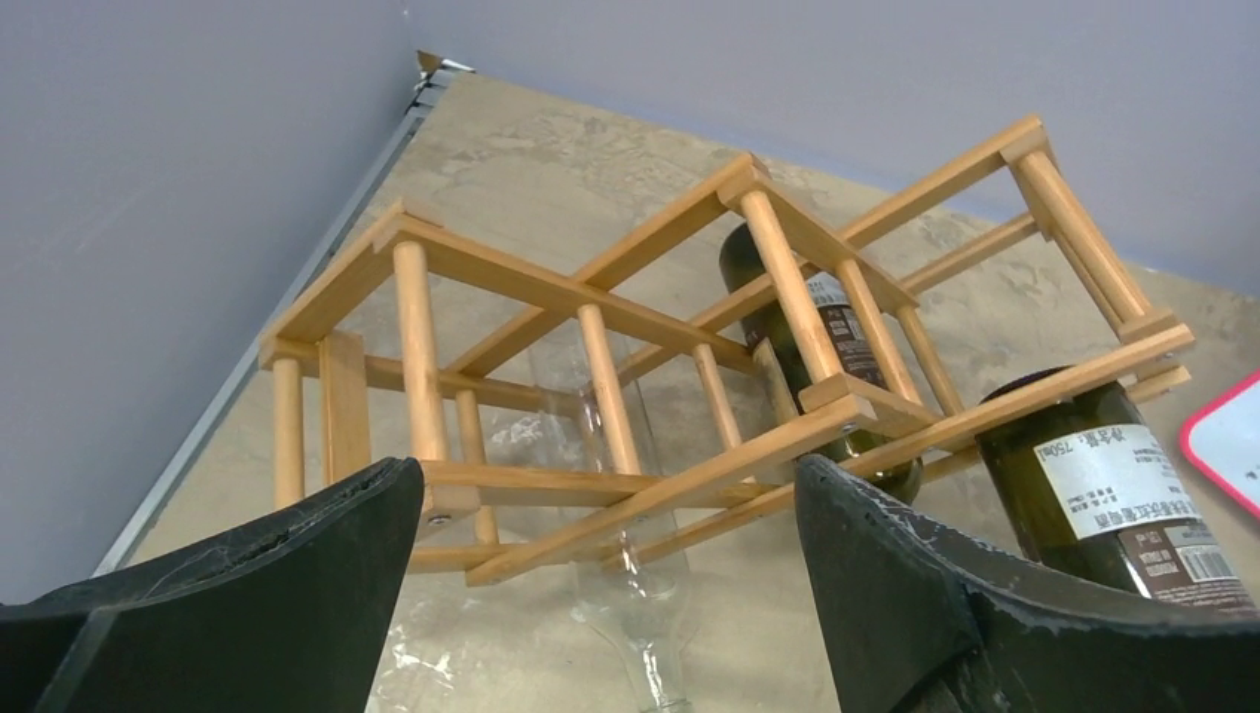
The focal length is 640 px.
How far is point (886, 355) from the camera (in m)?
0.334
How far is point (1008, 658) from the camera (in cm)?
6.6
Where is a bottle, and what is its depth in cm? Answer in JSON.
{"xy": [767, 333], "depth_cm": 41.3}
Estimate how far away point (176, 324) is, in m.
0.447
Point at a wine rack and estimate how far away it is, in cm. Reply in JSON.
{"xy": [409, 248], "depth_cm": 25.3}
